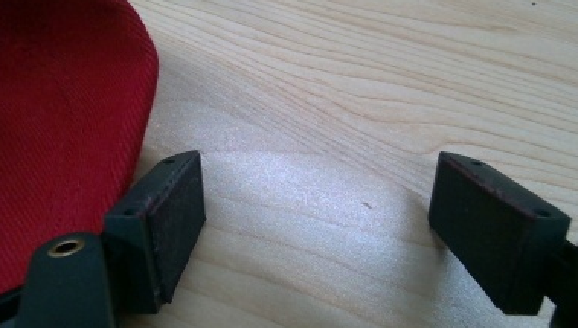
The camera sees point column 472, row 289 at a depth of 10.1 centimetres.
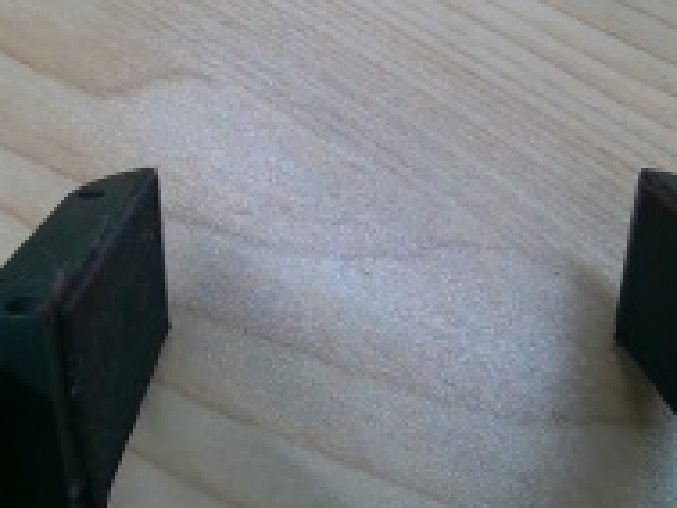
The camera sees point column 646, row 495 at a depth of 10.2 centimetres.
